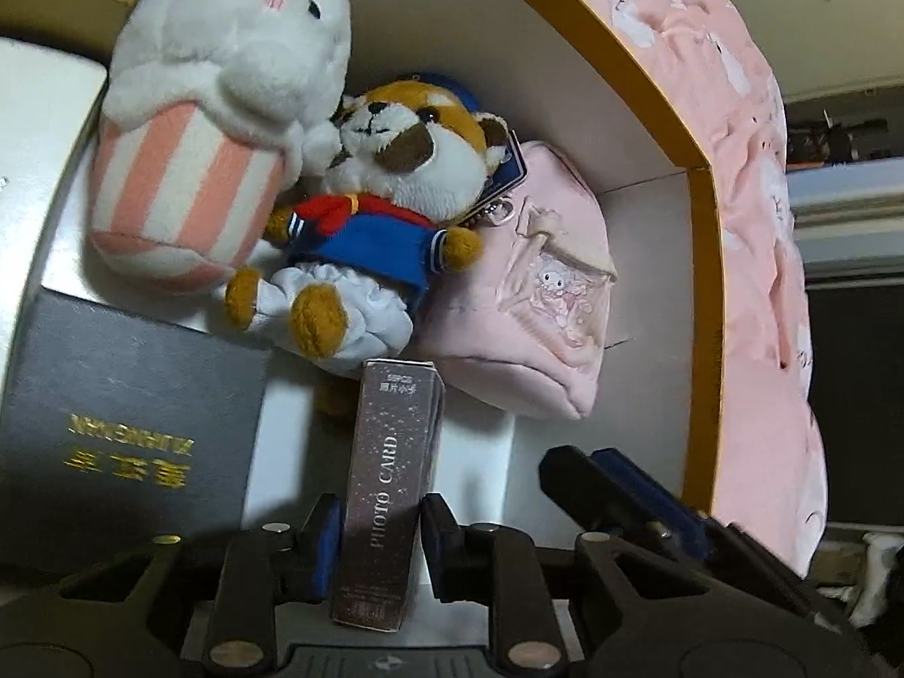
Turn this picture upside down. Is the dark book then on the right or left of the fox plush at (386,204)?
Right
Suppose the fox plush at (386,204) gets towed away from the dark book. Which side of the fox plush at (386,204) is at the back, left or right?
Left
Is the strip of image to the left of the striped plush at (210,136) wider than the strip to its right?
No
